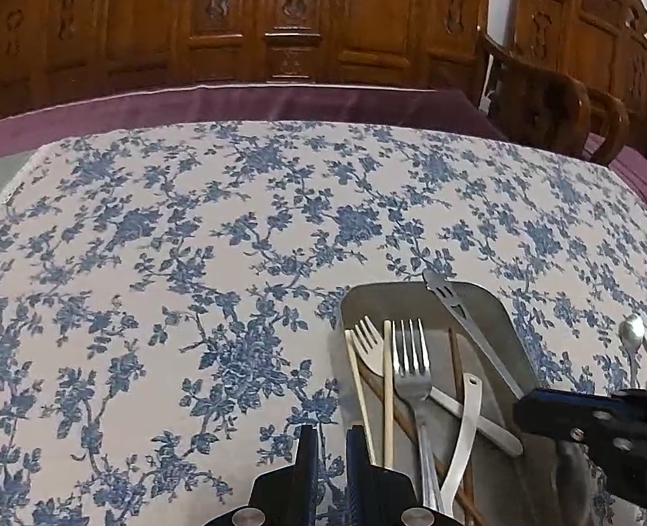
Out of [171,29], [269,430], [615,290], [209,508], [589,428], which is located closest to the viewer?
[589,428]

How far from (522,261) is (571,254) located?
9.0cm

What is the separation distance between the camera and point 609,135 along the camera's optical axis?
75.2cm

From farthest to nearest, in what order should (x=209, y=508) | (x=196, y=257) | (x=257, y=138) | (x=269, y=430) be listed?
(x=257, y=138) > (x=196, y=257) > (x=269, y=430) > (x=209, y=508)

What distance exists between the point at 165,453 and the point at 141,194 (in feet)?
1.03

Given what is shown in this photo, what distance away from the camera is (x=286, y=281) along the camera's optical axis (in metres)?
0.35

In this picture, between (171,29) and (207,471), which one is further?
(171,29)

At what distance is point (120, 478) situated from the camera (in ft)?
0.69

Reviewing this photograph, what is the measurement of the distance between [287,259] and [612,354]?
1.071 ft

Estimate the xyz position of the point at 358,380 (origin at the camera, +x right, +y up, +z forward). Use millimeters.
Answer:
(24, -79, 270)

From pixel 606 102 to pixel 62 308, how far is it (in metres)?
1.06

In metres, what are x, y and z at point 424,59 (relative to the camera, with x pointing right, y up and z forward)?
(0.301, 0.645, 1.149)

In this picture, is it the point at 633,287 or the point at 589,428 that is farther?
the point at 633,287

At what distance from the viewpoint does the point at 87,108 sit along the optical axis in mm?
982

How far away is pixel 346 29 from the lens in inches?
43.14

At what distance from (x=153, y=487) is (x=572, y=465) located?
10.10 inches

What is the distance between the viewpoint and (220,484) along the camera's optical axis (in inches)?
8.51

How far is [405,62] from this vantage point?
115.0cm

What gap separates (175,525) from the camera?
193 millimetres

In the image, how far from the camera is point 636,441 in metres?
0.10

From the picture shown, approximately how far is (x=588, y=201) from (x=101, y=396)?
67.9 cm

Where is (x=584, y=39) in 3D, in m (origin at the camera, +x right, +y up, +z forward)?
(0.906, 0.854, 1.106)

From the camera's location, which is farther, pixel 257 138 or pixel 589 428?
pixel 257 138
